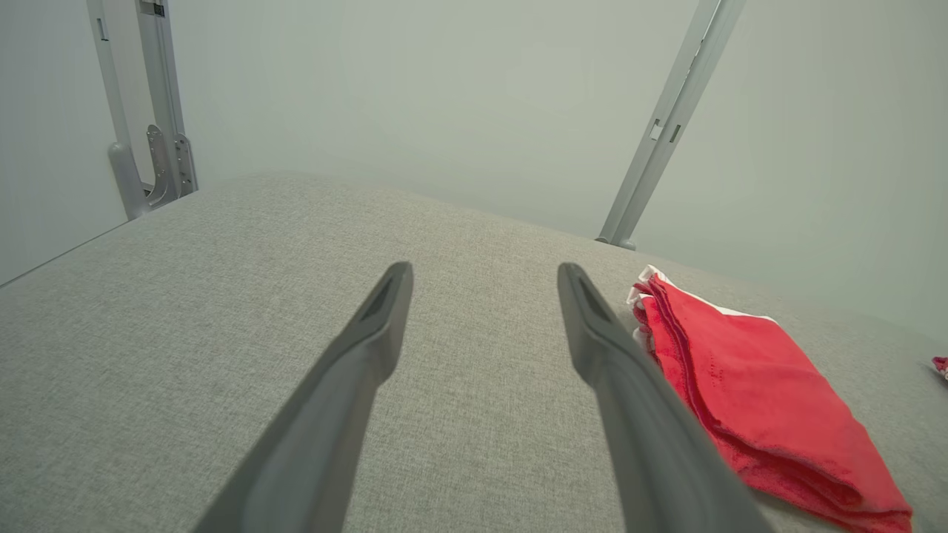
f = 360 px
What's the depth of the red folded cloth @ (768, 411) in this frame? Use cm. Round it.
21 centimeters
